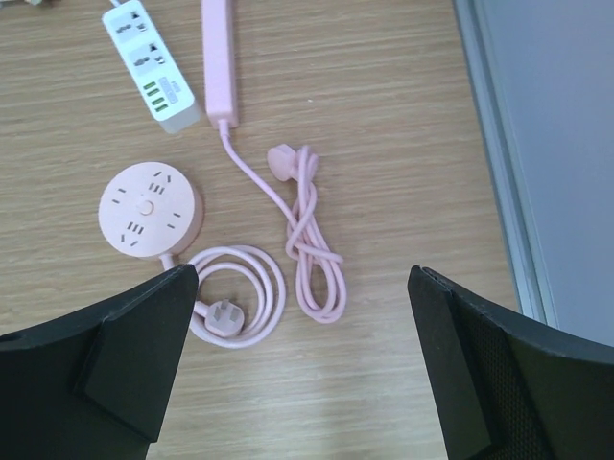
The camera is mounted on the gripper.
point x=399, y=255 range from camera (inches): 15.3
estimated depth of point x=267, y=31 (inches): 17.6
sensor-to-point x=347, y=181 distance (inches): 16.0
point x=326, y=55 observed depth (inches): 17.2
point x=545, y=171 minus point x=546, y=443 depth (inches): 12.0
point x=138, y=145 camera depth (inches): 16.7
